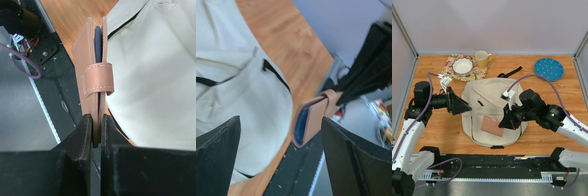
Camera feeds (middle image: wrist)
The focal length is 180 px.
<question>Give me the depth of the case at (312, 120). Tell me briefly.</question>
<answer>Maybe 25.0 centimetres.</answer>
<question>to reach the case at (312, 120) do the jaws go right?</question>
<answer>Yes</answer>
